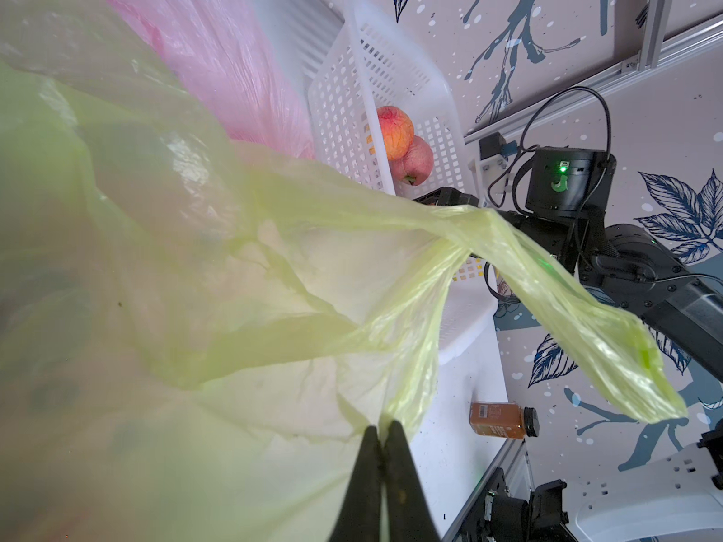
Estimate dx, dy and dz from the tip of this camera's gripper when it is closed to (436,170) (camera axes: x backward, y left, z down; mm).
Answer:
(-388, -116, -201)

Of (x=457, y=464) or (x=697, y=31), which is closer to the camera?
(x=457, y=464)

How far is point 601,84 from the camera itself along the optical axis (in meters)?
0.67

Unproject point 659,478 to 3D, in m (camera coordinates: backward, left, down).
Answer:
(-0.340, -0.350, 0.227)

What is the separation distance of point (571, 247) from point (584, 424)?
629mm

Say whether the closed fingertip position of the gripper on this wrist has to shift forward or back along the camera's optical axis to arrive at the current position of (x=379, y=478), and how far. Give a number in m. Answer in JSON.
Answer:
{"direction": "back", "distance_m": 0.022}

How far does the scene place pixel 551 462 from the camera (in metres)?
0.74

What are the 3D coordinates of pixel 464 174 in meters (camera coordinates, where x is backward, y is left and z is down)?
(-0.469, -0.163, -0.144)

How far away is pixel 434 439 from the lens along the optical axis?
1.448ft

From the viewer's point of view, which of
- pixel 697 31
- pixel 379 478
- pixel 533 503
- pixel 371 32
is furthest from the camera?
pixel 697 31

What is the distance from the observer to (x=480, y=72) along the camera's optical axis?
0.67 m

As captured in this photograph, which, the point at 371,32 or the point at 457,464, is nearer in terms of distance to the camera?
the point at 371,32

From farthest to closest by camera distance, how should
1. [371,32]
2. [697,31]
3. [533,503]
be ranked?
[697,31] > [533,503] > [371,32]

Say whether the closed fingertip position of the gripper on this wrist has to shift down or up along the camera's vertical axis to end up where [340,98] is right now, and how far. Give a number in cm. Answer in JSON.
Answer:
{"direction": "up", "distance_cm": 21.0}

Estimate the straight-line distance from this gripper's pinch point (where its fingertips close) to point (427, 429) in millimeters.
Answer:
386

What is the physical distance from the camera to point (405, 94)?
17.64 inches

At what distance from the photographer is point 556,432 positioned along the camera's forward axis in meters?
0.73

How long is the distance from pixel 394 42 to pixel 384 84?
5.8 centimetres

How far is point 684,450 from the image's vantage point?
33.6 centimetres

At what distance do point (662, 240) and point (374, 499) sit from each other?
844 millimetres

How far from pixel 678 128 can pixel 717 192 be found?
0.15 meters

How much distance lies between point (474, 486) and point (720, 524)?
0.968 ft

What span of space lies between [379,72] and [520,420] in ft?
1.77

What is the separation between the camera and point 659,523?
334 millimetres

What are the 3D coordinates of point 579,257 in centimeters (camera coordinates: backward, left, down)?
(-28.3, -21.3, -1.2)

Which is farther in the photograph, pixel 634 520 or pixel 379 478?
pixel 634 520

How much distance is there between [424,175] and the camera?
17.63 inches
